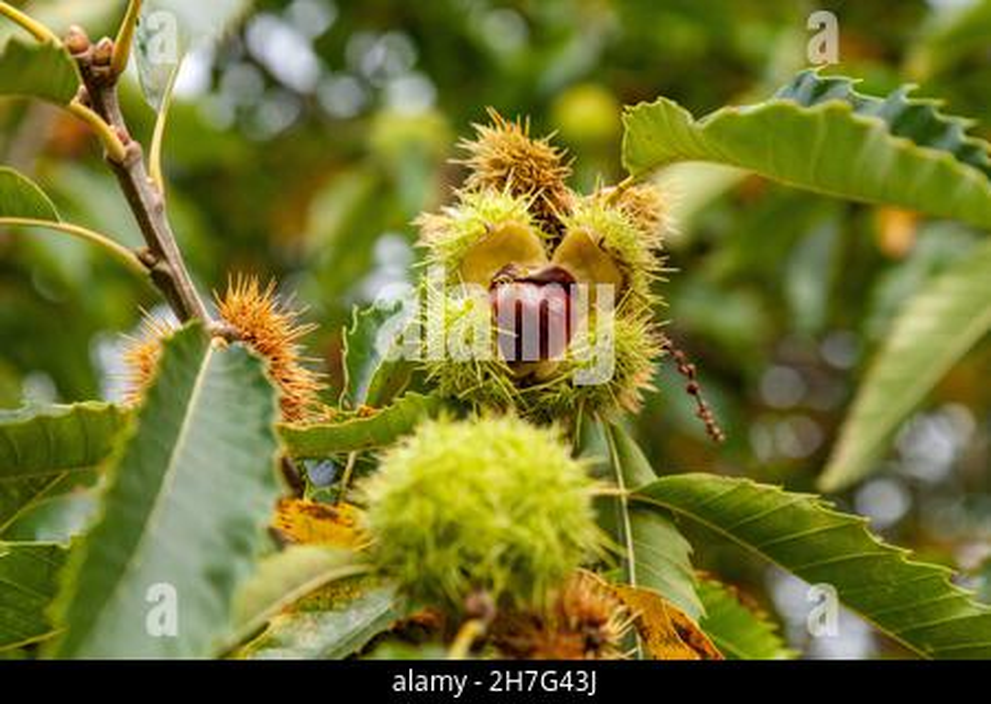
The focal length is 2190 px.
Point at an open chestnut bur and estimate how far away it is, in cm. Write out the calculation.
Location: (542, 282)
Edge pixels: (498, 115), (569, 414)
Apparent span = sqrt((569 - 498)^2 + (414 - 115)^2) = 307 px
Actual span ≈ 9.3 cm
Distance from the camera = focal length * actual span / apparent span = 2190 * 9.3 / 307 = 66.3 cm
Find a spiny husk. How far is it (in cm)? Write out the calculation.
Location: (481, 513)
Edge pixels: (366, 513), (593, 513)
Apparent span = 593 - 366 = 227 px
Actual span ≈ 5.7 cm
Distance from the camera = focal length * actual span / apparent span = 2190 * 5.7 / 227 = 55.0 cm
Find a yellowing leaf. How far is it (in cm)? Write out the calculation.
Location: (666, 628)
Edge pixels: (613, 586), (721, 658)
Apparent span = sqrt((721 - 613)^2 + (658 - 586)^2) = 130 px
Actual span ≈ 3.6 cm
Distance from the camera = focal length * actual span / apparent span = 2190 * 3.6 / 130 = 60.6 cm
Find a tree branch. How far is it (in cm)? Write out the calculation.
Location: (137, 183)
Edge pixels: (78, 31), (188, 320)
Apparent span = sqrt((188 - 78)^2 + (320 - 31)^2) = 309 px
Actual span ≈ 9.1 cm
Distance from the camera = focal length * actual span / apparent span = 2190 * 9.1 / 309 = 64.5 cm
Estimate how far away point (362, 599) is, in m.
0.59
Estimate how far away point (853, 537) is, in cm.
61.9
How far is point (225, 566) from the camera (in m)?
0.52
